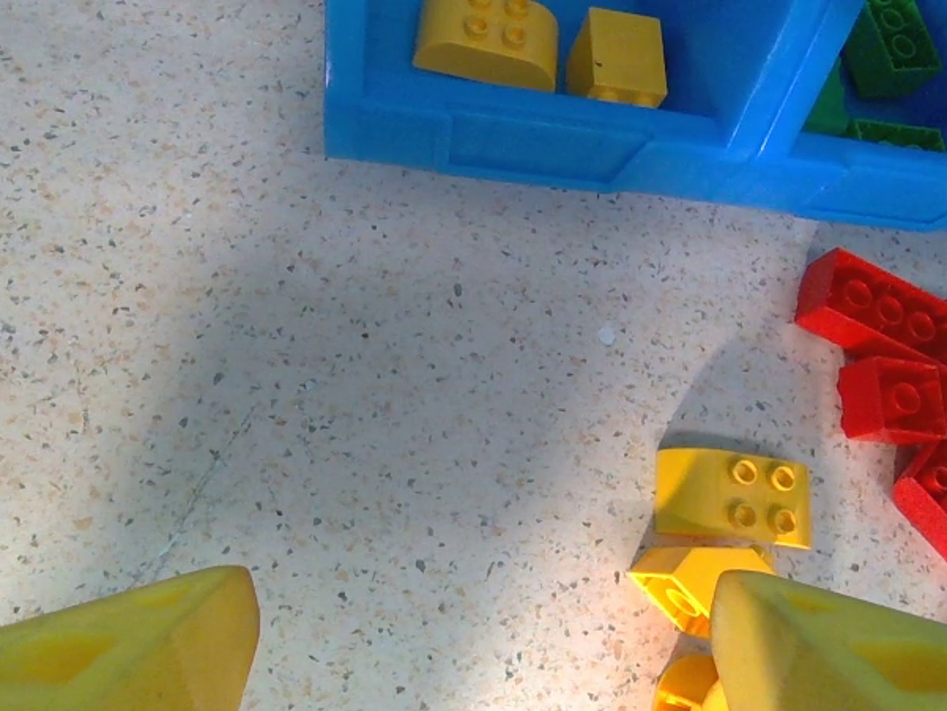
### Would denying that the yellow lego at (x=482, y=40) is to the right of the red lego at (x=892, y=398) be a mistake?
no

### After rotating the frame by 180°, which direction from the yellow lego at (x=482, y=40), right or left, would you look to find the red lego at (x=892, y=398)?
left

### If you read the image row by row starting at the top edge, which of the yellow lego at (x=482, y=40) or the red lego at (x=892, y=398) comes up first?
the yellow lego

